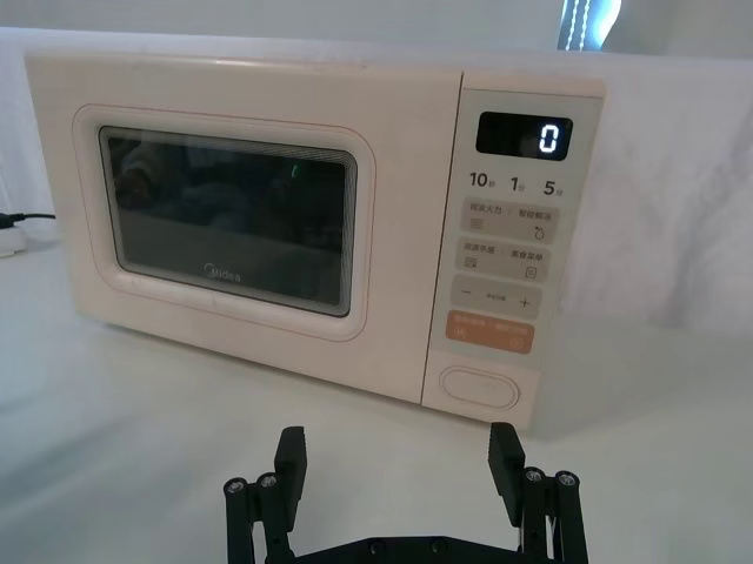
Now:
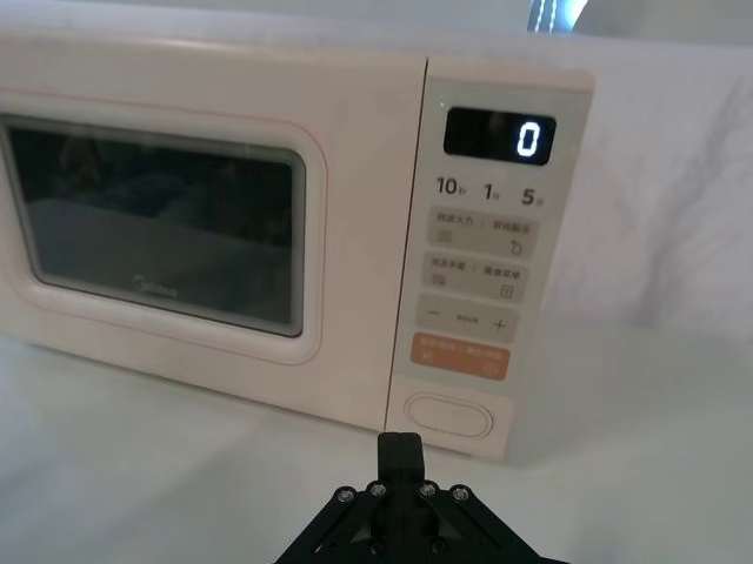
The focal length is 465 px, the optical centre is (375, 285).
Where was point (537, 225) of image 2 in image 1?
[557, 212]
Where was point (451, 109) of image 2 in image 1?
[482, 114]
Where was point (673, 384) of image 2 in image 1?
[696, 377]
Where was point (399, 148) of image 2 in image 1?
[438, 148]
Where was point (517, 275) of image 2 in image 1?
[539, 257]
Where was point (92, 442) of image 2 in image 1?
[167, 404]
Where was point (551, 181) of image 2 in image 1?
[569, 174]
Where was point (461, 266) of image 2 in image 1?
[491, 249]
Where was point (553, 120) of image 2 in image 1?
[570, 121]
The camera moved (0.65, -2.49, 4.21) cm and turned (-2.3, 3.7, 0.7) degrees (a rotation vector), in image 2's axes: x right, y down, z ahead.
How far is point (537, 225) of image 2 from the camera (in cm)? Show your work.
Match in image 1: (557, 212)
Lens distortion: small
With the camera's turn undone = (557, 212) rotated by (2.3, -3.7, -0.7) degrees = (523, 193)
Parallax in y = 193 - 225 = -32 px
Pixels from centre = 193 - 285 = -92 px
Depth = (focal length * move down - pixels from centre * move ahead) / parallax = (465 * (-2.49) - (-92) * 4.21) / (-32) = (-1157.85 - (-387.32)) / (-32) = -770.53 / (-32) = 24.1 cm
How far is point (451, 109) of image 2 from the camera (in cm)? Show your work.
Match in image 1: (482, 114)
Lens distortion: small
With the camera's turn undone = (482, 114) rotated by (2.3, -3.7, -0.7) degrees = (450, 94)
Parallax in y = 94 - 109 = -15 px
Pixels from centre = 94 - 285 = -191 px
Depth = (focal length * move down - pixels from centre * move ahead) / parallax = (465 * (-2.49) - (-191) * 4.21) / (-15) = (-1157.85 - (-804.11)) / (-15) = -353.74 / (-15) = 23.6 cm
